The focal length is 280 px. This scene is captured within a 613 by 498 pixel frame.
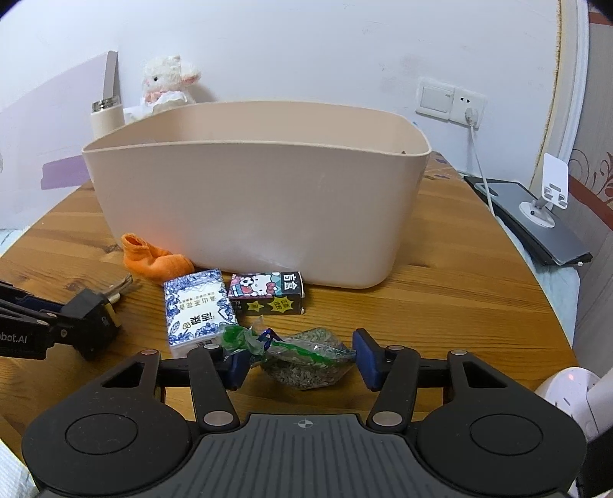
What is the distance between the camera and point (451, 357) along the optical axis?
85 millimetres

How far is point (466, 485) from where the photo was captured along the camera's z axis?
3.4cm

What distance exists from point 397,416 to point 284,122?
0.343 meters

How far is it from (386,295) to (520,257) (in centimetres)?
21.2

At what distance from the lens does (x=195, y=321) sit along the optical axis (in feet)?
0.562

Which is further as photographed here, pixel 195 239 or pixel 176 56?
pixel 176 56

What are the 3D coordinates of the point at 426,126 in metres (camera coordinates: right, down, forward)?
(0.291, -0.340, 0.581)

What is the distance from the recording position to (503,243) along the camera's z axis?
0.305 meters

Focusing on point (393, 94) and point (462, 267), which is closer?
point (462, 267)

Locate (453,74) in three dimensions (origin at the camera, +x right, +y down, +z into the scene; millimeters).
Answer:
(344, -450, 483)

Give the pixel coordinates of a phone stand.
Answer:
(548, 191)

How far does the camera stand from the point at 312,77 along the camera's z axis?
0.542 meters

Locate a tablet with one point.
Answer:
(558, 244)

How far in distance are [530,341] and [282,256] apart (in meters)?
0.226

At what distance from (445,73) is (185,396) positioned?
0.740 meters

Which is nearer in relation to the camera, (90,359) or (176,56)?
(90,359)

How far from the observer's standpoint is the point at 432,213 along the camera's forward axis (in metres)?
0.346

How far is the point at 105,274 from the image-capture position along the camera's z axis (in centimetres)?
23.3

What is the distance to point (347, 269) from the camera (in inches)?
8.11
